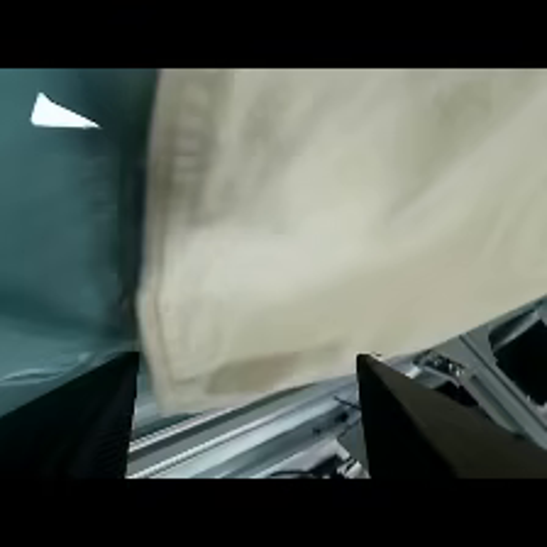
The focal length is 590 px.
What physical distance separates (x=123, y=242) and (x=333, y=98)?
0.062 meters

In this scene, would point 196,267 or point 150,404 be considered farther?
point 150,404

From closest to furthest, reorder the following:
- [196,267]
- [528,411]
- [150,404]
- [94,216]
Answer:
[94,216]
[196,267]
[150,404]
[528,411]

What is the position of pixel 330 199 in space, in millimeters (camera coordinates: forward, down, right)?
(180, -26, 23)

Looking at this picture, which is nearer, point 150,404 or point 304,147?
point 304,147

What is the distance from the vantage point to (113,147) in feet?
0.387

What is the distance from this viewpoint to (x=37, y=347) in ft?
0.505

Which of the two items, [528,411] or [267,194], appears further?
[528,411]

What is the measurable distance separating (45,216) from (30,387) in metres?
0.065

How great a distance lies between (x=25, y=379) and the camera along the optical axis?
16.1 cm

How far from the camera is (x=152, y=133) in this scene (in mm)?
121

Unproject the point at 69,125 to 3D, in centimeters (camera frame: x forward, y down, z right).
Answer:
(10.8, -2.9, -3.4)

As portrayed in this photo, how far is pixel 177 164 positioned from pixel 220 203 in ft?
0.073

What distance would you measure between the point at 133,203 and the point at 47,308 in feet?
0.116

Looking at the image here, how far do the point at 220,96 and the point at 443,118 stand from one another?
0.089 m

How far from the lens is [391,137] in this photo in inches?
6.85

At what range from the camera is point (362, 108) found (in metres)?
0.154

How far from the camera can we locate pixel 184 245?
0.156 m

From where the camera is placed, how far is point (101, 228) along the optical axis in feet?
0.439

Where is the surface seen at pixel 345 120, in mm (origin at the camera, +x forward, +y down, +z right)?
(154, -43, 24)

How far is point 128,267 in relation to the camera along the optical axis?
15.0cm

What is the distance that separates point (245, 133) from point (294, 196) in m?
0.036

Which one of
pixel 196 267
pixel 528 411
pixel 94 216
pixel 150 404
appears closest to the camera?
pixel 94 216
